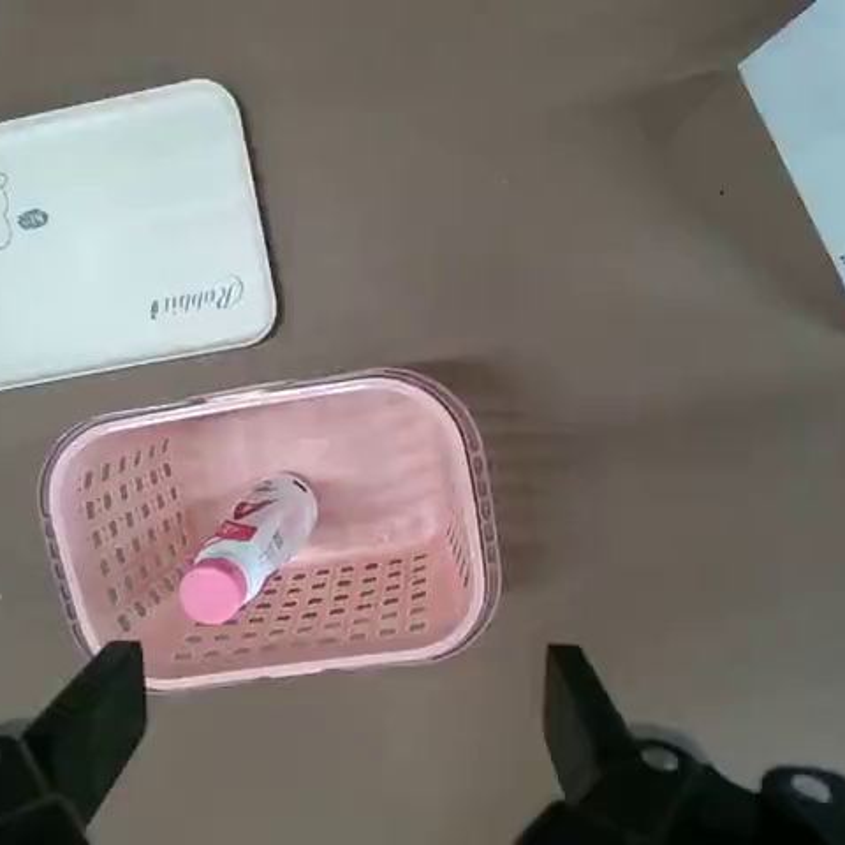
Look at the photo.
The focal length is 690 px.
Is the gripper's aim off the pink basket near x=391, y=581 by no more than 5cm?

nope

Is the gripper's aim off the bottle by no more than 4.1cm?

nope

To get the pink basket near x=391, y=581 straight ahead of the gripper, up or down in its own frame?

Move the gripper down.

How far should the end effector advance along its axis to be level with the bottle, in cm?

That'd be 33.4cm.

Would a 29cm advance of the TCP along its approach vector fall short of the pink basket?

yep

